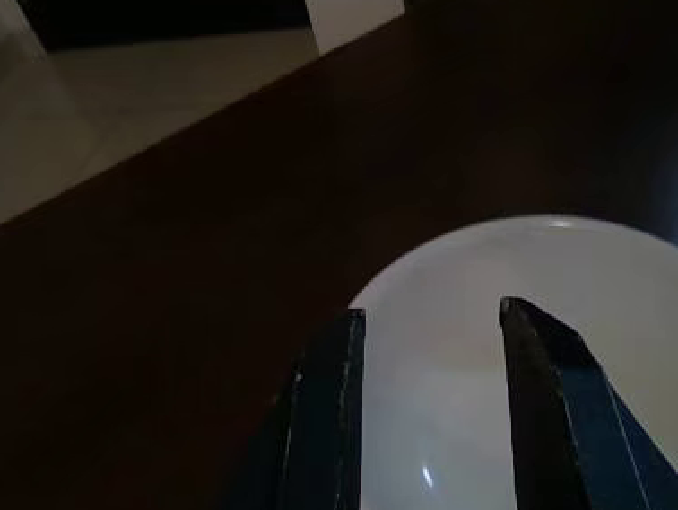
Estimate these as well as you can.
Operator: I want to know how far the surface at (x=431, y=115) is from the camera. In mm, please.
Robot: 436 millimetres
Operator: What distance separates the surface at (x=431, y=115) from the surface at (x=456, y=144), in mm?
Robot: 37 millimetres
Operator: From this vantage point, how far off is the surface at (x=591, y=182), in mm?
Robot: 359 millimetres
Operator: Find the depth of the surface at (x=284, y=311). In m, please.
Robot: 0.342 metres
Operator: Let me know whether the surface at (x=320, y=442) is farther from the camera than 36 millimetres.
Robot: yes
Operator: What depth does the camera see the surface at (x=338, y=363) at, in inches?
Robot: 3.6 inches
